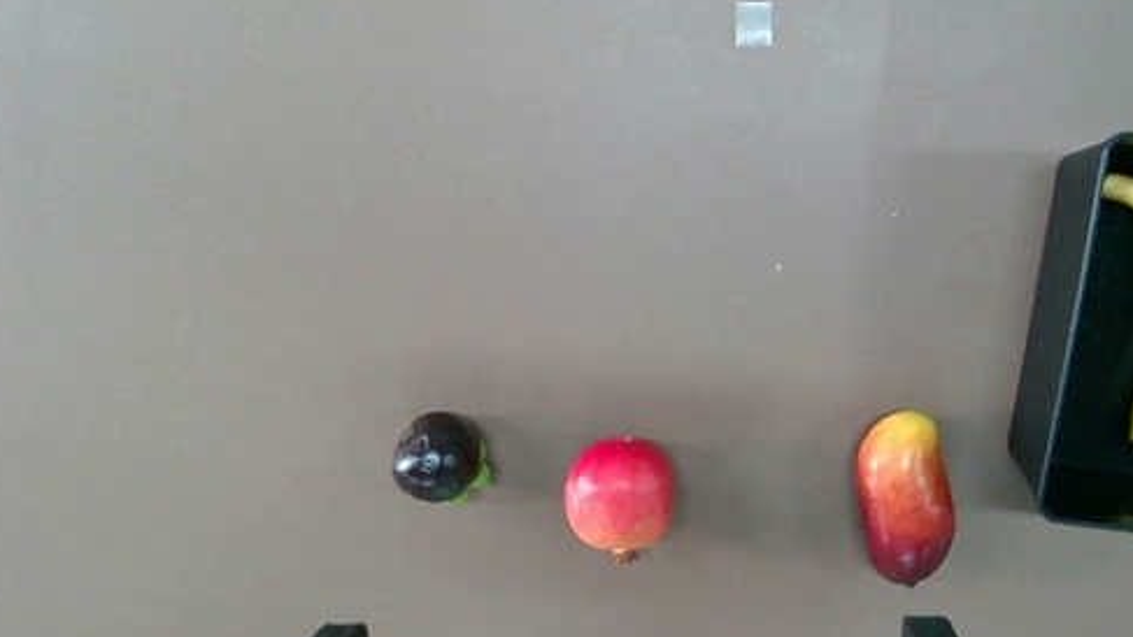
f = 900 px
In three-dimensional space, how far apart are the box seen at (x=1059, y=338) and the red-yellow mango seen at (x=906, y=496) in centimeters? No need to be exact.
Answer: 14 centimeters
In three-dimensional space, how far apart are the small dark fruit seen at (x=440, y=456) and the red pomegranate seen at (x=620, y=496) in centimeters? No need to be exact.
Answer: 13 centimeters
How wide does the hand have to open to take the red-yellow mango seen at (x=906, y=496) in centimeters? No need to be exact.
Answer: 6 centimeters
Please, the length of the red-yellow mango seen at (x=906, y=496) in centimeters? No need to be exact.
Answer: 11 centimeters
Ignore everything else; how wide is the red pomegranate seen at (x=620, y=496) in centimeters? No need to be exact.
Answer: 8 centimeters
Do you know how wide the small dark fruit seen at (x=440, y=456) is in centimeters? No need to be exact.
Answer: 7 centimeters
